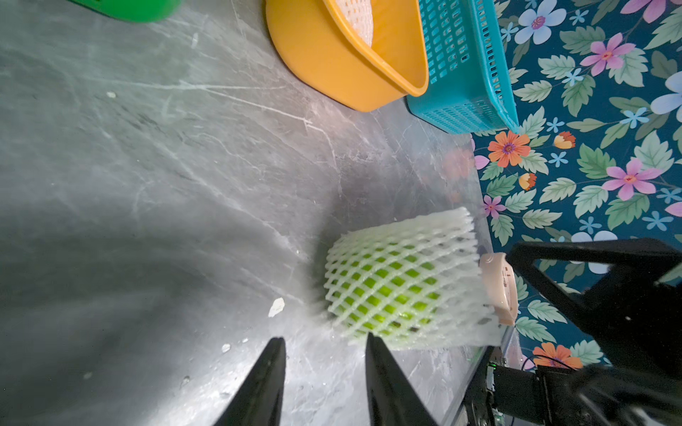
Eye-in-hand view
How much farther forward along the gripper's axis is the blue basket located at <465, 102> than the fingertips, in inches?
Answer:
around 10.8 in
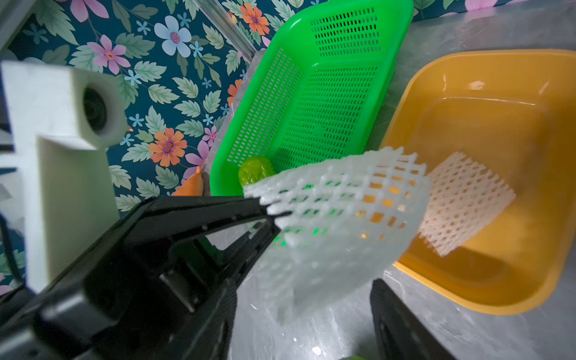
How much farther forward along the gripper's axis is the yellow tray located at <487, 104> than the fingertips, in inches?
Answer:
around 8.3 in
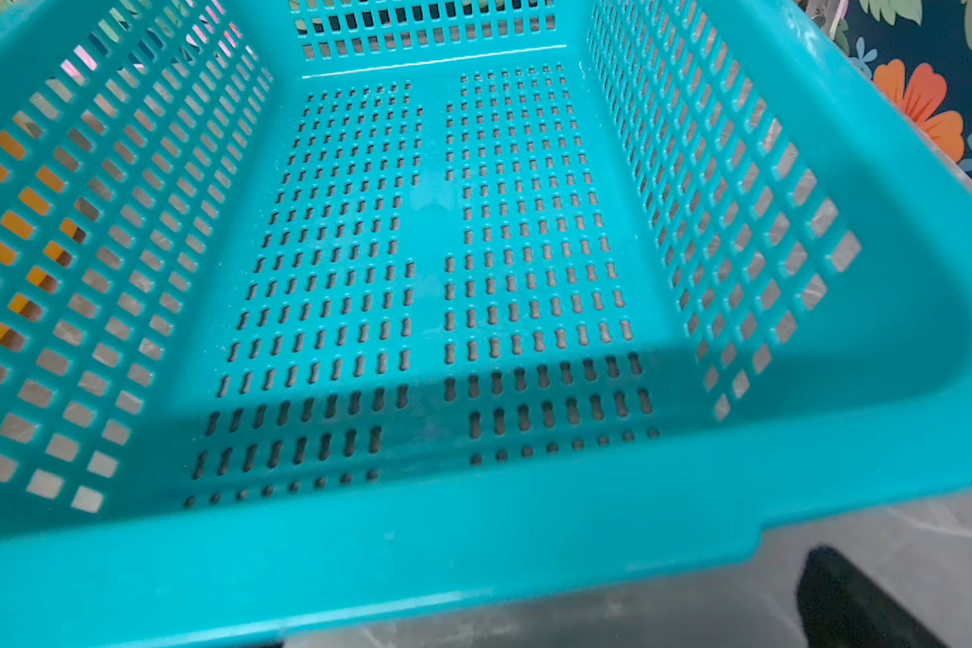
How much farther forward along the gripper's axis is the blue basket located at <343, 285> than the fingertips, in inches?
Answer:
around 5.7 in
